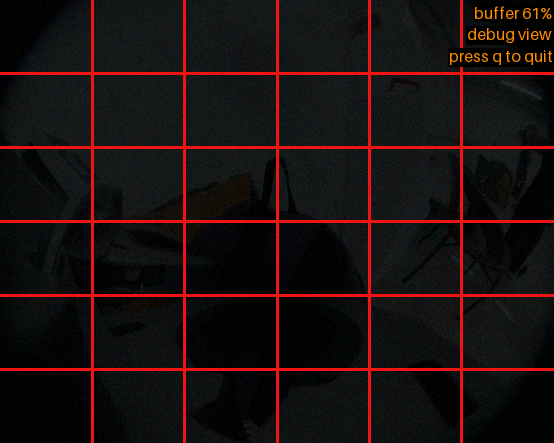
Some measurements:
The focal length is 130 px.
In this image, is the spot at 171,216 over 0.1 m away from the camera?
yes
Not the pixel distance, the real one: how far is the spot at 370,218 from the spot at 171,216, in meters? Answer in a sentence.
The segment joining the spot at 370,218 and the spot at 171,216 has a length of 0.647 m.
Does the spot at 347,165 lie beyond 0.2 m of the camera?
yes
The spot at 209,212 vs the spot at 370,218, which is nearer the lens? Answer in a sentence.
Checking the spot at 209,212 against the spot at 370,218, the one with less depth is the spot at 209,212.
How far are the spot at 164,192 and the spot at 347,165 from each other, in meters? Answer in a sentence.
As the crow flies, the spot at 164,192 to the spot at 347,165 is 0.714 m.
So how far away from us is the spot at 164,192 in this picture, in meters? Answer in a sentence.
In camera coordinates, the spot at 164,192 has a depth of 0.360 m.
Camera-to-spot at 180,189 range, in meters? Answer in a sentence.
From the lens, the spot at 180,189 is about 0.374 m away.
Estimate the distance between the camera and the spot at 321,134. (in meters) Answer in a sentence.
In this image, the depth of the spot at 321,134 is roughly 0.407 m.
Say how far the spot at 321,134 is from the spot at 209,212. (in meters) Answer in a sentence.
From the spot at 321,134 to the spot at 209,212 it is 0.454 m.
